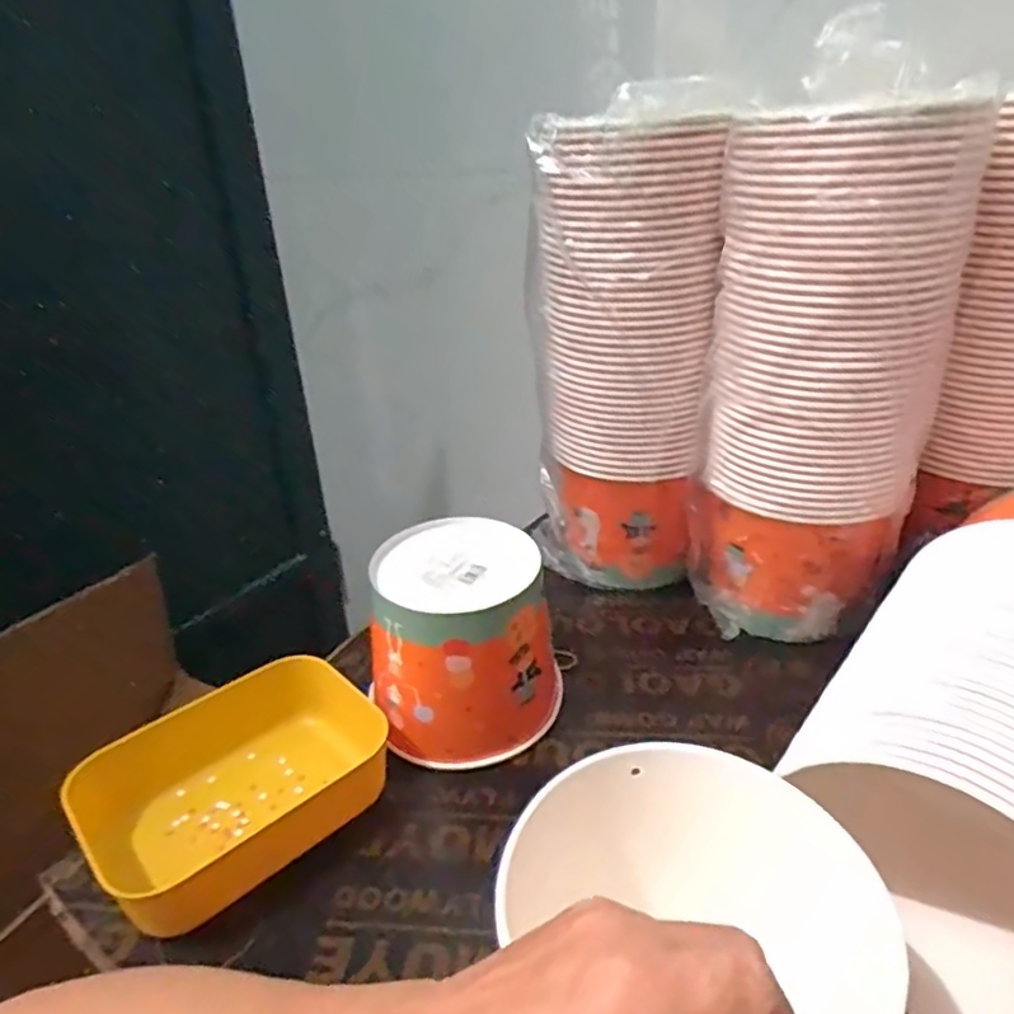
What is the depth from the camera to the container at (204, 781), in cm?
50.5
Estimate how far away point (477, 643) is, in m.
0.51
